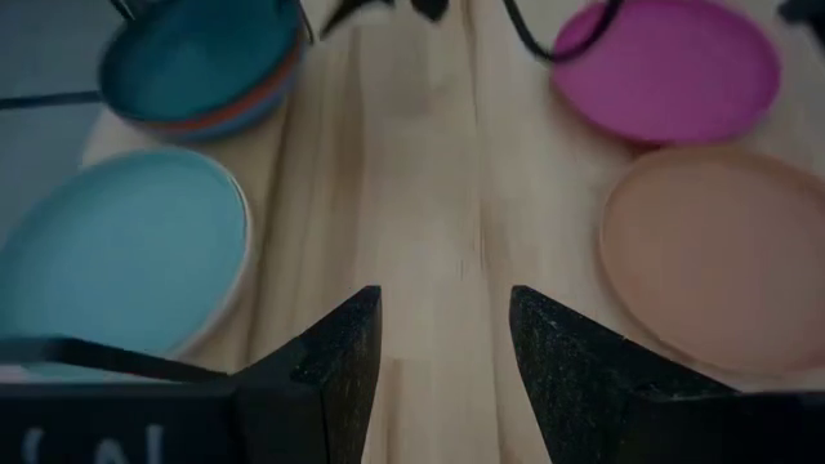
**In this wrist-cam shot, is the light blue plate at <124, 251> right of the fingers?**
No.

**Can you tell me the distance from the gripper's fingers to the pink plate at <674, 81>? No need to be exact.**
Approximately 0.42 m.

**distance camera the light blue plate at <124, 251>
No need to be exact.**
Approximately 0.31 m.

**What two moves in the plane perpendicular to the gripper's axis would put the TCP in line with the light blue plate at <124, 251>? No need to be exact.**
Left 0.23 m / down 0.06 m.

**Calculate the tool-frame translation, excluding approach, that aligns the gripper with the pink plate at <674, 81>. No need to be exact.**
Right 0.24 m / up 0.06 m.

